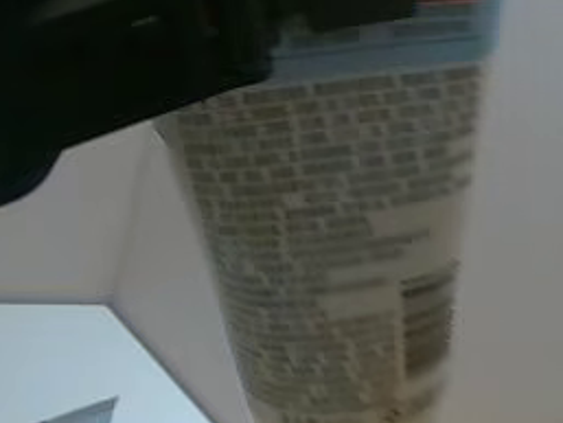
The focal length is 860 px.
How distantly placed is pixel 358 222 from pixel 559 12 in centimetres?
34.1

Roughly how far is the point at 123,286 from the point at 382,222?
2.297ft

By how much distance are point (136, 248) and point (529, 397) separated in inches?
18.22

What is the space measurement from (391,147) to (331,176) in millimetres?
12

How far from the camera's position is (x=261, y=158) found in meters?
0.15

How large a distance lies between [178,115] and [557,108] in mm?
339

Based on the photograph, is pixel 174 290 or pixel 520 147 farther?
pixel 174 290

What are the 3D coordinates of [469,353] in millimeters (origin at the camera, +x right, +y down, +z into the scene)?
(107, 81, 479)

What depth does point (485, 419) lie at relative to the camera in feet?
1.53

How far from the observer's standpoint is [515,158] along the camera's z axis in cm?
46.7

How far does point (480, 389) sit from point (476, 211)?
0.331 feet

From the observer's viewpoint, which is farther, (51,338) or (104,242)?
(104,242)

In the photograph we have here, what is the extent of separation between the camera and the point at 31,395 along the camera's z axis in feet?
2.15

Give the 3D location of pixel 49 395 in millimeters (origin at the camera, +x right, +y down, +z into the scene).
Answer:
(-176, 141, 661)

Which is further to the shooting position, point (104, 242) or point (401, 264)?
point (104, 242)

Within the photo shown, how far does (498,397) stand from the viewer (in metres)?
0.46

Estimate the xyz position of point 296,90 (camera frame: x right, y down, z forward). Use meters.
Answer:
(0.003, -0.020, 0.149)

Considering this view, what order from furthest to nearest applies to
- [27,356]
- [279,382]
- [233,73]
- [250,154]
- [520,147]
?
[27,356] → [520,147] → [279,382] → [250,154] → [233,73]

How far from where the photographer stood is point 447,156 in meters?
0.16

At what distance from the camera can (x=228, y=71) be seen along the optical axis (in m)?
0.13

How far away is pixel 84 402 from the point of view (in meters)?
0.67

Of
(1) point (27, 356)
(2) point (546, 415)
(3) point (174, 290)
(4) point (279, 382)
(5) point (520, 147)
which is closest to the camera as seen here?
(4) point (279, 382)

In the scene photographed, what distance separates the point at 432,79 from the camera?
15.0 centimetres
